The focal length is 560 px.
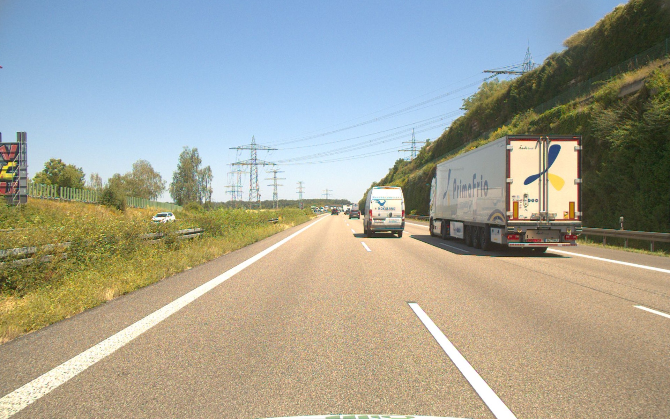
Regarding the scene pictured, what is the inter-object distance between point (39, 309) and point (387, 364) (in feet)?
16.3

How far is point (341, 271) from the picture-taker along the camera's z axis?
46.3 feet

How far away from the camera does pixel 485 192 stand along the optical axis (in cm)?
2193

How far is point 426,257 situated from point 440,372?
43.0 feet

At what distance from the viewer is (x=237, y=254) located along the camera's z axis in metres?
18.9

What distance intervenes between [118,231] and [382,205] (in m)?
18.8

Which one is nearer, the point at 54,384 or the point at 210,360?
the point at 54,384

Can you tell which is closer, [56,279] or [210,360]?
[210,360]

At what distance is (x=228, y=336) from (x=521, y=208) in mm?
13483

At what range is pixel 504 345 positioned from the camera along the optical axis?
653 centimetres

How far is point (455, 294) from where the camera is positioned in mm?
10302

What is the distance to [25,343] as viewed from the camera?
6421 millimetres

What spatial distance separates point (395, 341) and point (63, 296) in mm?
5375

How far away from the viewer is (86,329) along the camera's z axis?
7.26 metres

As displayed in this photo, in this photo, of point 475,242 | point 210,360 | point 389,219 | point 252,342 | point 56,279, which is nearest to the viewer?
point 210,360

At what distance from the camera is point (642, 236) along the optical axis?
22.8m

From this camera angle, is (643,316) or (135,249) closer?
(643,316)

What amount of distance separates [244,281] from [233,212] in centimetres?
1734

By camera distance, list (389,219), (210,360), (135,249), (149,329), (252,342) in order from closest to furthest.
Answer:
(210,360)
(252,342)
(149,329)
(135,249)
(389,219)

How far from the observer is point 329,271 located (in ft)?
46.2

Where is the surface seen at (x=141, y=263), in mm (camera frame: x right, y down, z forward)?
(-4657, 1287, 13213)

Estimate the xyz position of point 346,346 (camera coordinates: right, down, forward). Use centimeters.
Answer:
(6, 151, 636)

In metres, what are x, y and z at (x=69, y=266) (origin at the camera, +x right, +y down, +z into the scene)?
(-5.21, 1.11, 10.83)
